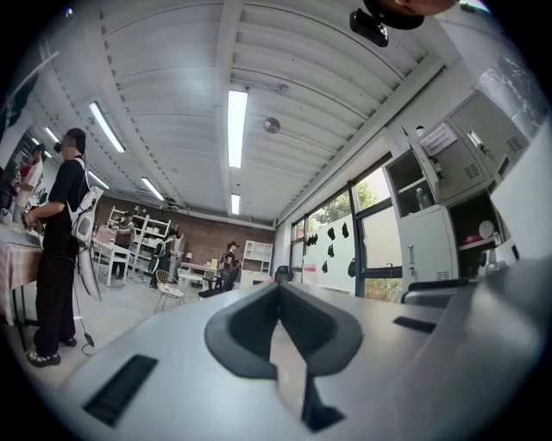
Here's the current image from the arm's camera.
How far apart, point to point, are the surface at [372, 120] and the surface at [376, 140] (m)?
0.28 m
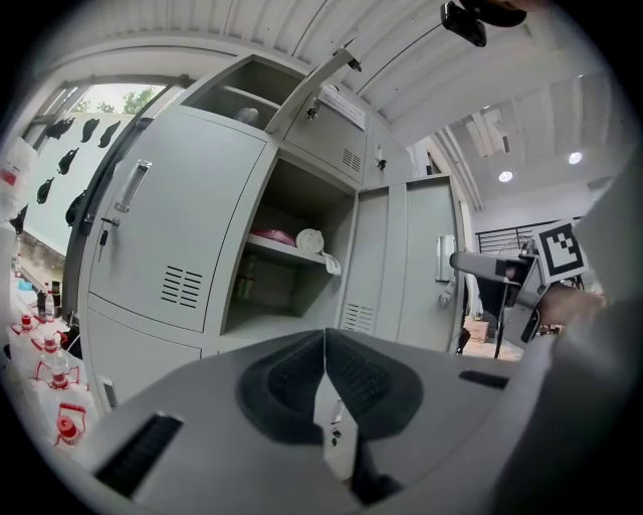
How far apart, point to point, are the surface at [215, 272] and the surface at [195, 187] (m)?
0.16 m
